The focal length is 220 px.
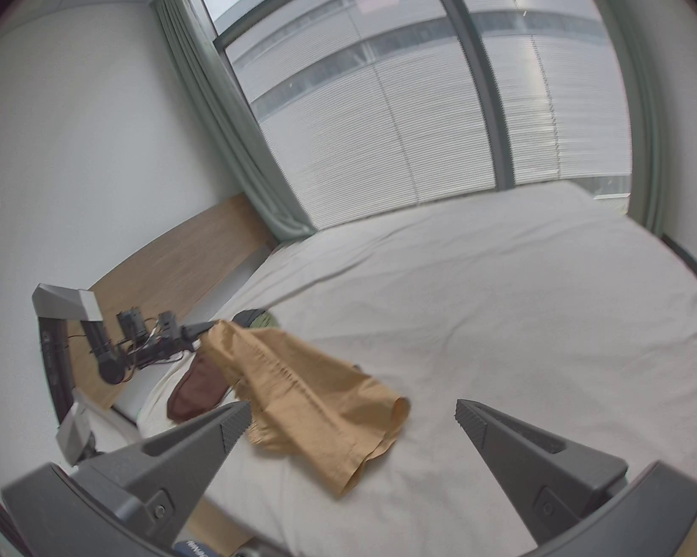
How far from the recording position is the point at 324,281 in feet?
2.848

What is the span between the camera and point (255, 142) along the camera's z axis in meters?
1.211

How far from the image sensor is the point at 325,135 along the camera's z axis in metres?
1.227

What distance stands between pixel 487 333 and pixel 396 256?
0.477 metres

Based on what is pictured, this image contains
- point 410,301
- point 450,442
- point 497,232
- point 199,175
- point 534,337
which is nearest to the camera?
point 450,442

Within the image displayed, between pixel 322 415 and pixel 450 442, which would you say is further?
pixel 322 415

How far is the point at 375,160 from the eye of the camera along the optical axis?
1247 millimetres

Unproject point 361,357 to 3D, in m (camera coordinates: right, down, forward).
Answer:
(0.030, 0.182, 0.487)

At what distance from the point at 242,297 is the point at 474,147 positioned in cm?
153.3

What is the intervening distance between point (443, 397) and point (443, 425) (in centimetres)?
5.2

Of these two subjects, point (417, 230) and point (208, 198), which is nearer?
point (417, 230)

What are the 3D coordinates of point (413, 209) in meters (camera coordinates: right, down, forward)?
(0.375, -0.402, 1.221)

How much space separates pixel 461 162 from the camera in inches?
44.43

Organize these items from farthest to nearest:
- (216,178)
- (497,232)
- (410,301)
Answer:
(216,178) > (497,232) > (410,301)

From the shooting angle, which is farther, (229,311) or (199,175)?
(199,175)

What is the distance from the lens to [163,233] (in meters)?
0.947

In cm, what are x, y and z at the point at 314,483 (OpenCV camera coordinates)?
(-6.0, 34.7, 28.2)

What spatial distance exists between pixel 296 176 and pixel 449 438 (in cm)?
155.6

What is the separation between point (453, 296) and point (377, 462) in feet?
1.358

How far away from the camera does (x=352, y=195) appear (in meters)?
1.397

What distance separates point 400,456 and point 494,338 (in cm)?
28.3

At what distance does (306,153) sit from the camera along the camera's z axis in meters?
1.312

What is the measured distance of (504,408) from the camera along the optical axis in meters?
0.266
